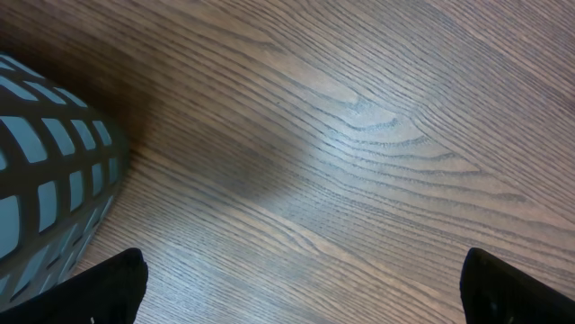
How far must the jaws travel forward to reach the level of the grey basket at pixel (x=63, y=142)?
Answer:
Around 5.6 cm.
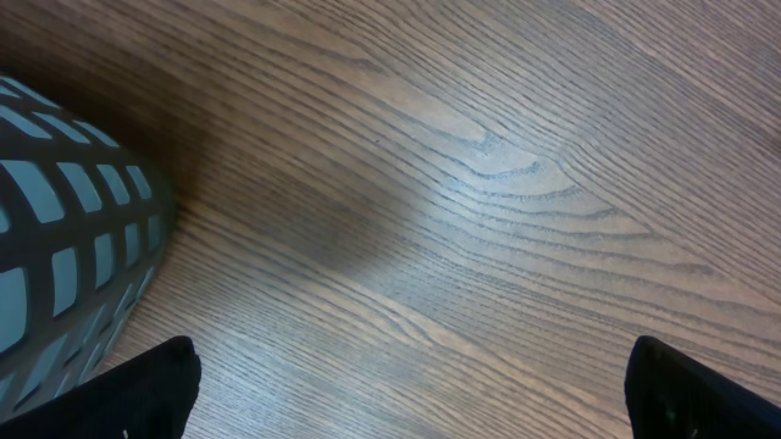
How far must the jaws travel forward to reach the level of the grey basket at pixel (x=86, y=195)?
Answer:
Around 5.5 cm.
